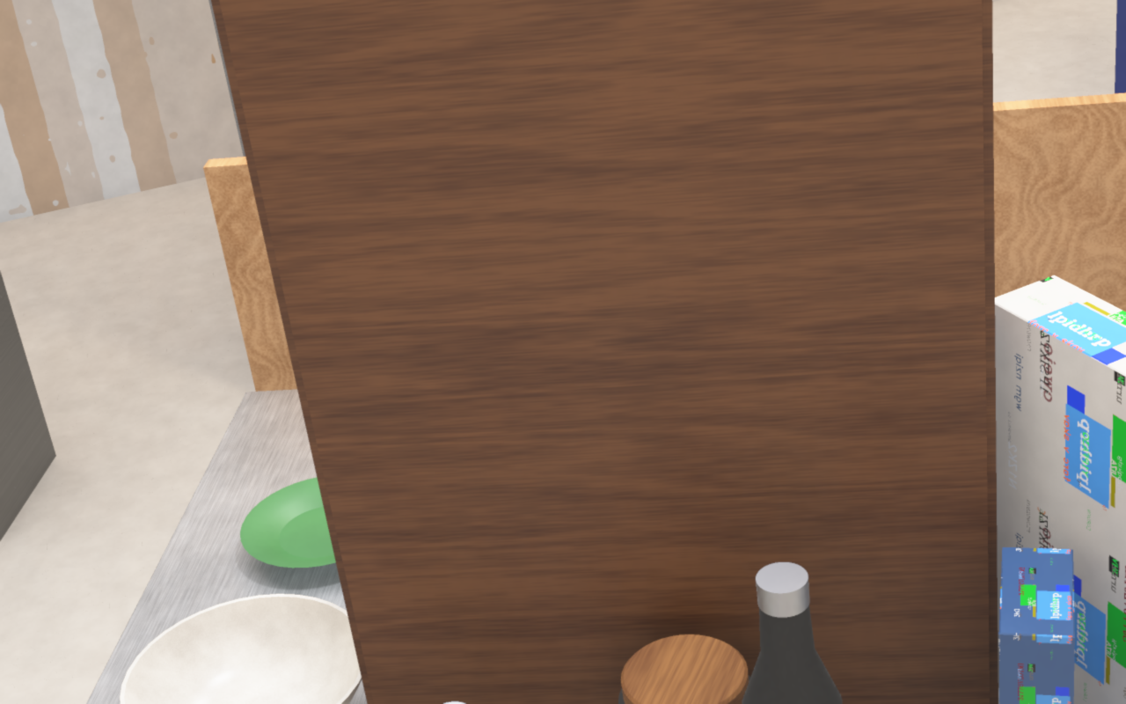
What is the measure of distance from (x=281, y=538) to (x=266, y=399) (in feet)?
0.846

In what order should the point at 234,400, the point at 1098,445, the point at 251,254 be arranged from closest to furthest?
the point at 1098,445 → the point at 251,254 → the point at 234,400

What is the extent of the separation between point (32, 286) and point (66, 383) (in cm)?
52.6

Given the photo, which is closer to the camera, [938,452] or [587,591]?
[938,452]

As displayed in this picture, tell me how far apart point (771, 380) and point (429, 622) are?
300 mm

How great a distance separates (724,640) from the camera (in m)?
1.217

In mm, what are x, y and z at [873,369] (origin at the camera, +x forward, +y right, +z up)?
(1105, 190, -10)

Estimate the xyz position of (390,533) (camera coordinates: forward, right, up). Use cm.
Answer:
(120.1, -11.5, -12.1)

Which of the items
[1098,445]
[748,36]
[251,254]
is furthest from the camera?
[251,254]

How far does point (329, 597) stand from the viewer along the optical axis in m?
1.474

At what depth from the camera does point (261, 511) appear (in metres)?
1.574

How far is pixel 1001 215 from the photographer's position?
5.500 ft

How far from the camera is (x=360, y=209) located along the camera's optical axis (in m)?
1.086

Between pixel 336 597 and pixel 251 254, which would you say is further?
pixel 251 254

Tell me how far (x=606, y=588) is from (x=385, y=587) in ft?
0.492

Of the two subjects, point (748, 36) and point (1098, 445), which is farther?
point (1098, 445)

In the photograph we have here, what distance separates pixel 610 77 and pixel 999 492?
0.398m

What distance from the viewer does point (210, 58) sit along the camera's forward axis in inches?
175.46

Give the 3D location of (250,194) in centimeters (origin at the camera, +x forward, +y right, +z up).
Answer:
(175.2, -30.3, 15.3)

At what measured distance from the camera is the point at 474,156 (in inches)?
41.79

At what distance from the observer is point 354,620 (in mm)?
1244

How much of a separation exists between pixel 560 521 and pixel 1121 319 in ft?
1.227

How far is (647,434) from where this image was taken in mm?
1144
